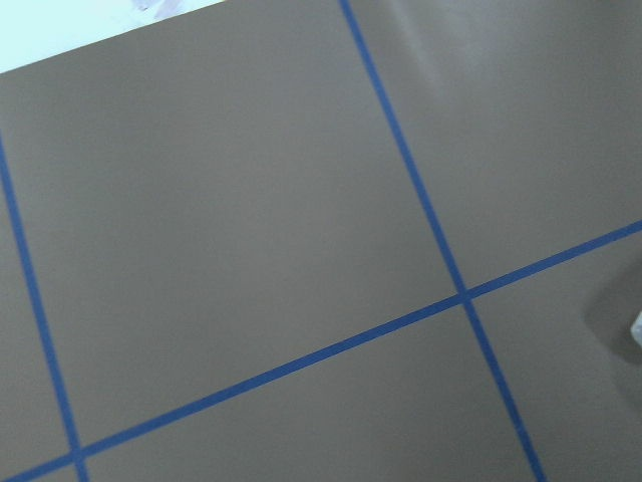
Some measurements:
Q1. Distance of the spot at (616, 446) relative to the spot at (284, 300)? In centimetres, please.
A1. 35.7 centimetres

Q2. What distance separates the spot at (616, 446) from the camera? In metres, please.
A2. 0.455 metres

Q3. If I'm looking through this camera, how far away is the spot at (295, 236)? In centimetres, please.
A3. 48.0 centimetres

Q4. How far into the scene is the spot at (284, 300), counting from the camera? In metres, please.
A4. 0.469 metres

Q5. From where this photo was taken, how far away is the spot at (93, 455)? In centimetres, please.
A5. 43.9 centimetres

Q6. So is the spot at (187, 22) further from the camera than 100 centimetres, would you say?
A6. no

